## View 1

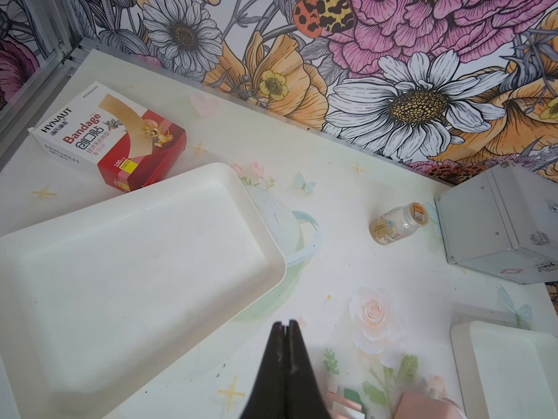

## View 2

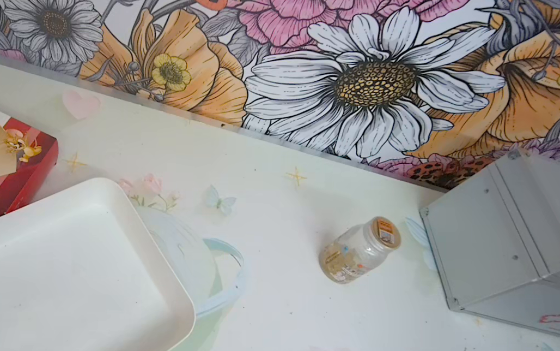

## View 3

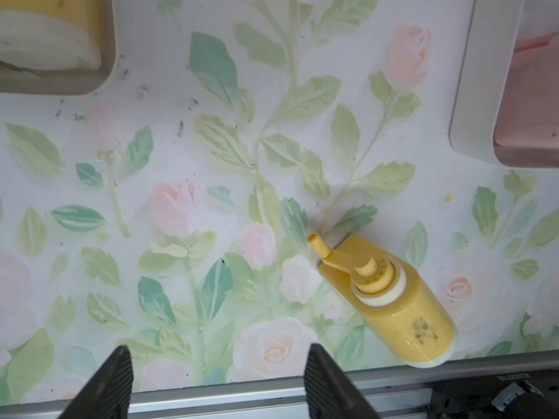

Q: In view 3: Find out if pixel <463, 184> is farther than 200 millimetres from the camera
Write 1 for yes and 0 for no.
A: 1
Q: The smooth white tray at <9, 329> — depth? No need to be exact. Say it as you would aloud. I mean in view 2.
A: two hundred eighty-one millimetres
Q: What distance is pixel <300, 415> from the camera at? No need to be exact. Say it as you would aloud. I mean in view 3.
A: three hundred fourteen millimetres
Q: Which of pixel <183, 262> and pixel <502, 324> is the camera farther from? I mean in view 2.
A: pixel <502, 324>
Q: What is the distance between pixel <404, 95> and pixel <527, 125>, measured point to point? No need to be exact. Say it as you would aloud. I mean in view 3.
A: eighty-one millimetres
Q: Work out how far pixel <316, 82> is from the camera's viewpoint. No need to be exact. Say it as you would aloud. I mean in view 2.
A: five hundred seventy-two millimetres
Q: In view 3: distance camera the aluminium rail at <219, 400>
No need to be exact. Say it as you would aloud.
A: two hundred seventy-seven millimetres
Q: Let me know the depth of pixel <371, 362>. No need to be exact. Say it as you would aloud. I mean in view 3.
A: three hundred twenty-eight millimetres
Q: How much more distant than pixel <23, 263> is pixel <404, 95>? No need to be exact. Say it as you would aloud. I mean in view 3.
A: eighty-three millimetres
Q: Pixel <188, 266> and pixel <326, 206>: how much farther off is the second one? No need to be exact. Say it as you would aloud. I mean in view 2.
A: one hundred seventy millimetres
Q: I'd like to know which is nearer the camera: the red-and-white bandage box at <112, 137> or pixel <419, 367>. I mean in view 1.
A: the red-and-white bandage box at <112, 137>
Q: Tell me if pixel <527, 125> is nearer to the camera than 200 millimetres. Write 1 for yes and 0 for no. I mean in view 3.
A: 0
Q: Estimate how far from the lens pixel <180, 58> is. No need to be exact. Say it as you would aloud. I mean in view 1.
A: four hundred forty-five millimetres
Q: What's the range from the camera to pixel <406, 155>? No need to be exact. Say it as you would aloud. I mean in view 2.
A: seven hundred twelve millimetres
